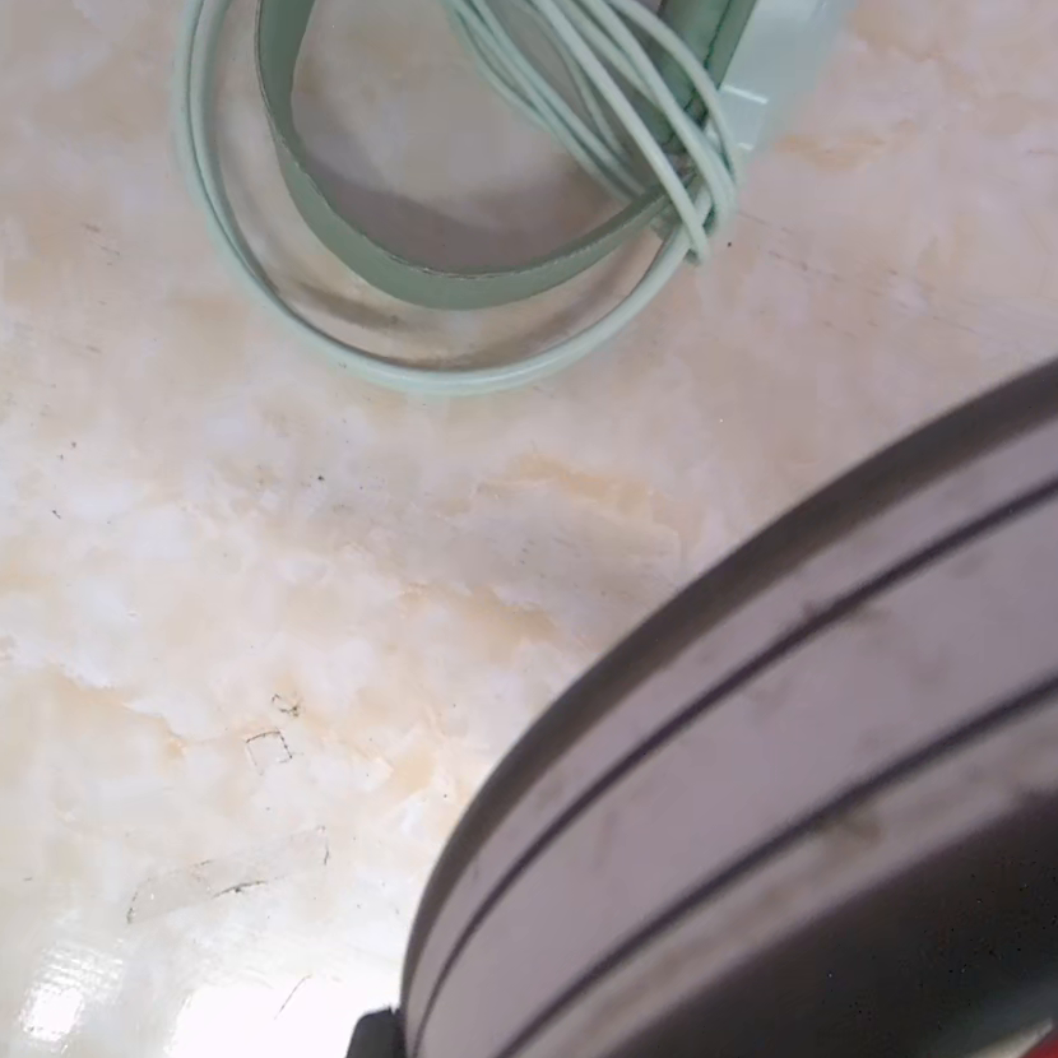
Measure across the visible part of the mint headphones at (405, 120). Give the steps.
Actual span: about 19.4 cm
Edge pixels: (176, 120), (784, 120)
Apparent span = 784 - 176 = 608 px
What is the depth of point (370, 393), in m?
0.303
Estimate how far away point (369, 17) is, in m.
0.307
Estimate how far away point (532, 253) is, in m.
0.311
